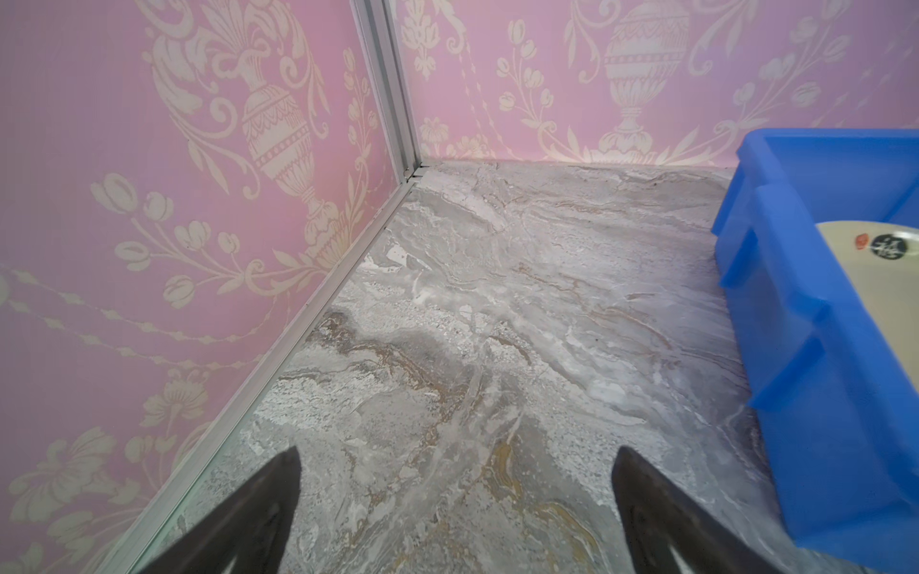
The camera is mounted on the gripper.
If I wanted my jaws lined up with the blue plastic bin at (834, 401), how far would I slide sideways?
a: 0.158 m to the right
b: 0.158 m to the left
a

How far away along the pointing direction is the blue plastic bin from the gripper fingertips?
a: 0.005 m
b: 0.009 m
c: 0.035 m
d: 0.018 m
c

